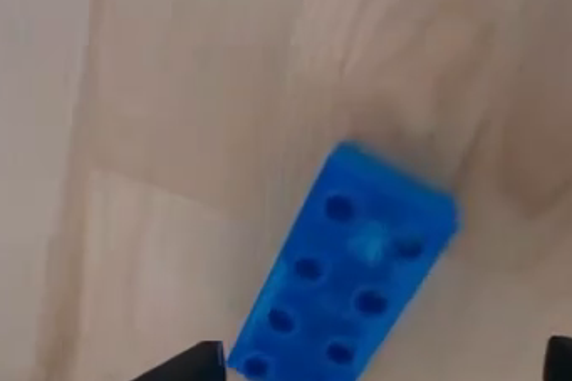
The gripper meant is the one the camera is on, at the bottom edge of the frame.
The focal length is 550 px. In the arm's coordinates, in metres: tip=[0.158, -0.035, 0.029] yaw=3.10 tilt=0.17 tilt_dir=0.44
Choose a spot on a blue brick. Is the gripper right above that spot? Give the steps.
Blue brick: pixel (348, 284)
Spot straight below the gripper: (391, 313)
Offset right in the picture ≈ -0.010 m
Offset up in the picture ≈ 0.008 m
Picture right, in the arm's axes = (cos(yaw), sin(yaw)) = (cos(3.10), sin(3.10)) = (-0.999, 0.042)
Picture up, in the arm's axes = (-sin(yaw), cos(yaw)) = (-0.042, -0.999)
Move = offset right × picture right + offset up × picture up = -0.010 × (-0.999, 0.042) + 0.008 × (-0.042, -0.999) = (0.010, -0.008) m
Target = tip + move = (0.158, -0.035) + (0.010, -0.008) = (0.168, -0.043) m
Length of the move = √(0.010² + (-0.008)²) = 0.013 m
Lined up (within 0.02 m)? 0.013 < 0.02, so yes
